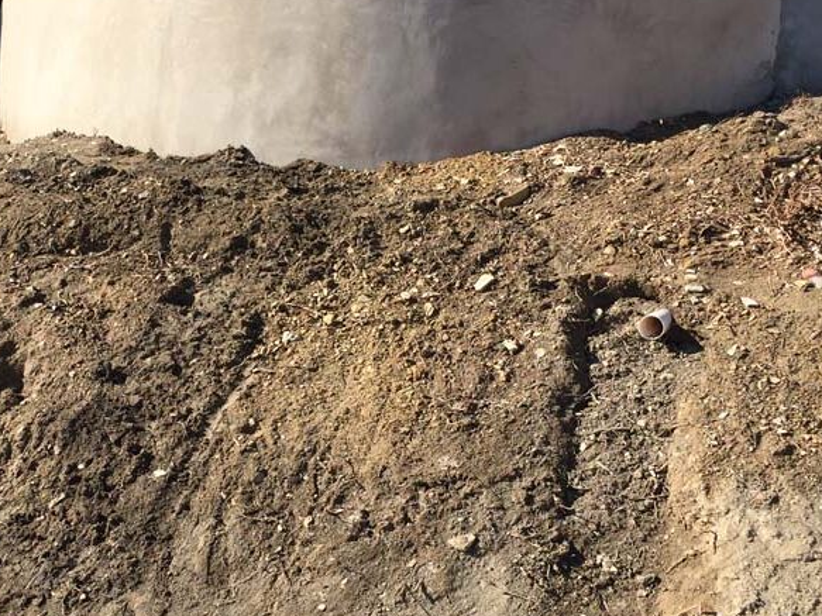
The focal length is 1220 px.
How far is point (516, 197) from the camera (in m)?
7.090
